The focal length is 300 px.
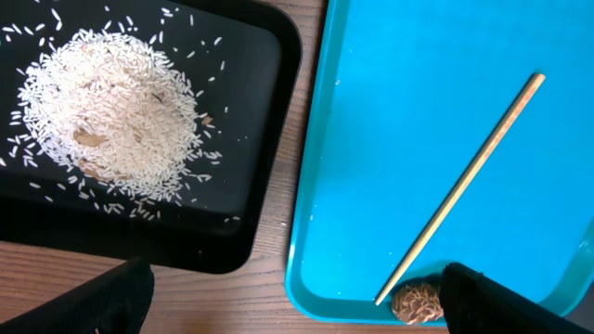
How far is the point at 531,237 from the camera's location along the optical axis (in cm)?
28.8

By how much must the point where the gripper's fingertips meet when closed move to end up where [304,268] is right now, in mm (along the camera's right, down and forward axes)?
(7, 58, 180)

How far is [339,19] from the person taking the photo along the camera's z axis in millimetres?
202

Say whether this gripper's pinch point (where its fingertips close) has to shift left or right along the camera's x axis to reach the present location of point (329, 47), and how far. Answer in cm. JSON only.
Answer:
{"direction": "right", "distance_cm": 2.2}

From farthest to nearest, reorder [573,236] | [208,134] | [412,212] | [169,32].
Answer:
[573,236]
[412,212]
[208,134]
[169,32]

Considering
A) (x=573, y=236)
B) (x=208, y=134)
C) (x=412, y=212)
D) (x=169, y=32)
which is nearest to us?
(x=169, y=32)

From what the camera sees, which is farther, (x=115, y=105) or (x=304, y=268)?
(x=304, y=268)

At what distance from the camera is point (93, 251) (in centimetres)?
20.8

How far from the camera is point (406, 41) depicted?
21.7cm

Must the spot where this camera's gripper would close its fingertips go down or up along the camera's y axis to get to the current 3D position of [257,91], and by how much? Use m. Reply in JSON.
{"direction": "up", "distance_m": 0.089}

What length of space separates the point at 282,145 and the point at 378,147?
76mm

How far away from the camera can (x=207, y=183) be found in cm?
23.9

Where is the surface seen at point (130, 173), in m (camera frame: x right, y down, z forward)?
(-0.127, 0.004, 0.227)

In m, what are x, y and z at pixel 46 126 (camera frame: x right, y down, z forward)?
(-0.179, -0.029, 0.212)

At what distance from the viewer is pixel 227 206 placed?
0.813 ft

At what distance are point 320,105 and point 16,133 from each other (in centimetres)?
21.8

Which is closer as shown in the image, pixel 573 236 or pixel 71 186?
pixel 71 186

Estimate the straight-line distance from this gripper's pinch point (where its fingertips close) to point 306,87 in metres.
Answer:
0.16

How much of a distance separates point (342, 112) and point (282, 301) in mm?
187

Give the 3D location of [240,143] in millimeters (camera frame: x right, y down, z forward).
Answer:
(-44, -19, 231)

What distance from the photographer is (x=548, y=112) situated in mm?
246

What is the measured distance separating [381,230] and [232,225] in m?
0.13

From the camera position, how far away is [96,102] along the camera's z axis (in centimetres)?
20.1

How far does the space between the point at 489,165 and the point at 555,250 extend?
0.13 m

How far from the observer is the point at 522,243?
11.38 inches

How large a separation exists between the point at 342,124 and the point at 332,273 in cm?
14.0

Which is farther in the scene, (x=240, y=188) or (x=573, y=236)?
(x=573, y=236)
